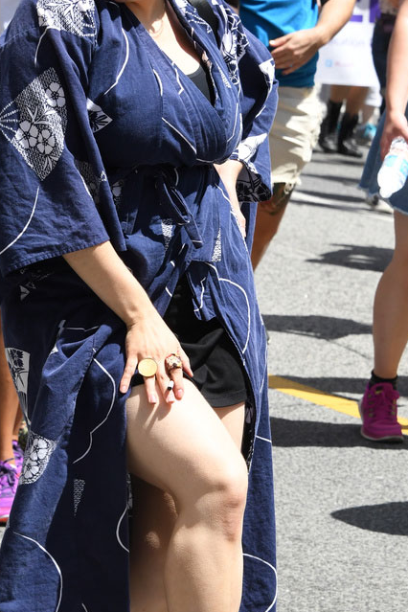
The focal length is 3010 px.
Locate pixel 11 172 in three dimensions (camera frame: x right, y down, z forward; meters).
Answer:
(-0.35, -0.24, 5.40)

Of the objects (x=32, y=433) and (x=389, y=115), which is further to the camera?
(x=389, y=115)

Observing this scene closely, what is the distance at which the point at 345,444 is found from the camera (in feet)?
35.7

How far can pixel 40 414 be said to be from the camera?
17.8 feet

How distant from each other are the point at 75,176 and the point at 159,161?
203 millimetres

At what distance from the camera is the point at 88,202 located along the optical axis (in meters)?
5.36

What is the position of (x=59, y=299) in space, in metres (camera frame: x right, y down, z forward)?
(-0.27, -0.01, 5.60)

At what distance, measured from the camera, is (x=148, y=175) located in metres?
5.58

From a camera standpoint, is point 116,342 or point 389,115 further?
point 389,115

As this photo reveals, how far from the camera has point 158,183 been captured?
5.57m

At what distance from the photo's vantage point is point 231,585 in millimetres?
5372

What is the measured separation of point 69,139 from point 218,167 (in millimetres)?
737

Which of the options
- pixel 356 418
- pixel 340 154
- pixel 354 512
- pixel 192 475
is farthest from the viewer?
pixel 340 154

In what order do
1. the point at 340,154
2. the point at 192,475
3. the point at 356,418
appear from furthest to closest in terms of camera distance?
the point at 340,154 → the point at 356,418 → the point at 192,475

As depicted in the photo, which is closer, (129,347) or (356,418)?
(129,347)

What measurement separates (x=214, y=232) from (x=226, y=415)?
0.35 meters

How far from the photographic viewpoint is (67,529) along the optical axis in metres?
5.40

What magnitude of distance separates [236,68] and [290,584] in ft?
8.27

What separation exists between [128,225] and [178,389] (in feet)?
1.23

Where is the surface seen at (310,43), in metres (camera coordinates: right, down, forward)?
(0.41, -1.00, 11.43)

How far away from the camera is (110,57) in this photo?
5.42 m

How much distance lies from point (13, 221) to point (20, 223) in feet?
0.05

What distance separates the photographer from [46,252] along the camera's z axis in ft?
17.6
